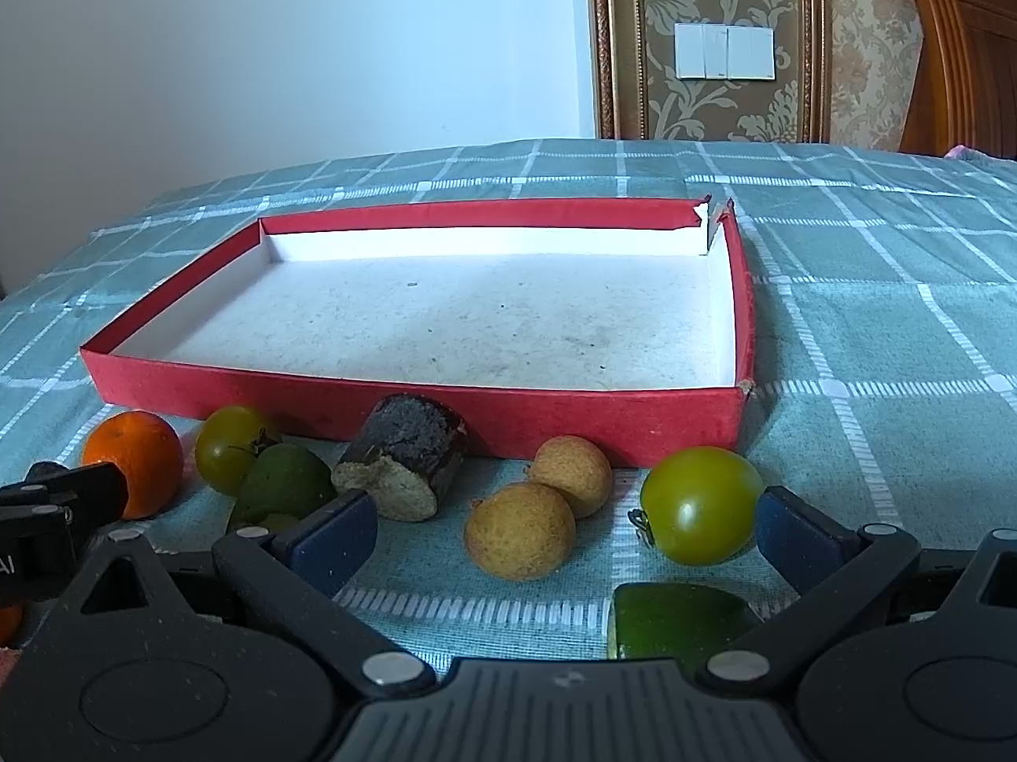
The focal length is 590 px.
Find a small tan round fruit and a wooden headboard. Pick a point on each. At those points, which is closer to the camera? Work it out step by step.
Small tan round fruit: pixel (517, 535), depth ≈ 14.8 cm
Wooden headboard: pixel (998, 52), depth ≈ 81.4 cm
Compare the depths: 14.8 < 81.4
Closer to the camera: small tan round fruit
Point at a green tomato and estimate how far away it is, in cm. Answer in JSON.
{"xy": [697, 498], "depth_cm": 14.9}
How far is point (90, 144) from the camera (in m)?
0.73
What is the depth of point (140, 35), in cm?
66.9
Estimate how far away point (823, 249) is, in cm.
34.9
